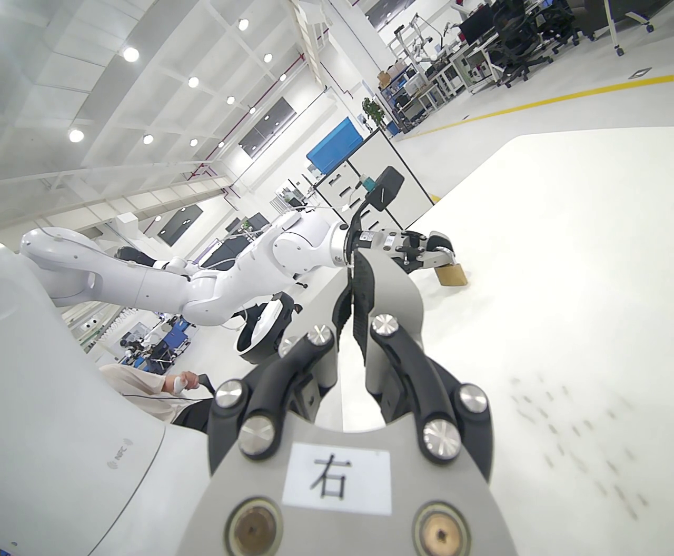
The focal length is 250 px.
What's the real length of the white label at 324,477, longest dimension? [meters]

0.022 m.

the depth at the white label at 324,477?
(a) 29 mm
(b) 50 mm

(b) 50 mm

